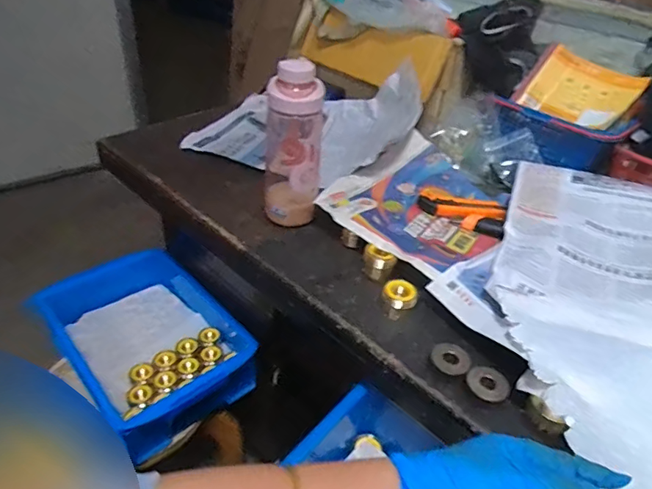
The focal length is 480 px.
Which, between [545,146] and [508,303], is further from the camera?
[545,146]

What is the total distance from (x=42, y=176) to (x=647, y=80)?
83.47 inches

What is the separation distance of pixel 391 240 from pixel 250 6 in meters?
0.705

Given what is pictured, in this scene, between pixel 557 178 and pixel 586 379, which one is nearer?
pixel 586 379

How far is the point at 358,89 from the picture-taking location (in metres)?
0.981

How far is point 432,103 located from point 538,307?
18.26 inches

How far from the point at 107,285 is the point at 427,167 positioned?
62.2 centimetres

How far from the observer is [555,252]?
0.584m

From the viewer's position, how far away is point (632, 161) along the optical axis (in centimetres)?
77.0

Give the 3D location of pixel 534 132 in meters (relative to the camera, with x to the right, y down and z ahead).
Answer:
(0.353, -0.189, 0.806)

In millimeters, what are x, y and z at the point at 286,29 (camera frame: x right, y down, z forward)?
(-86, -469, 1038)

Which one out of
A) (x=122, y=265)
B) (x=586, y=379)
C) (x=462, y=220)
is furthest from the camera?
(x=122, y=265)

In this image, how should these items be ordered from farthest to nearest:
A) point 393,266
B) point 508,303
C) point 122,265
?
point 122,265
point 393,266
point 508,303

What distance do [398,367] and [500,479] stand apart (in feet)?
0.612

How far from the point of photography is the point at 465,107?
0.876 metres

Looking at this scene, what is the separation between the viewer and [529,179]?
0.691 meters

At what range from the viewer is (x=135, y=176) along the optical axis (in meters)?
0.812

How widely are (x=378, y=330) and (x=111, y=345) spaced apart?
53.2 cm

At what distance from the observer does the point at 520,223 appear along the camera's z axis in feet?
2.020

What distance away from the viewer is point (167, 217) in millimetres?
872

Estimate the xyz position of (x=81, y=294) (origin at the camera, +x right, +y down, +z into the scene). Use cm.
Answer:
(-44.5, 9.2, 86.9)

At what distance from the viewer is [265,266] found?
60.0cm
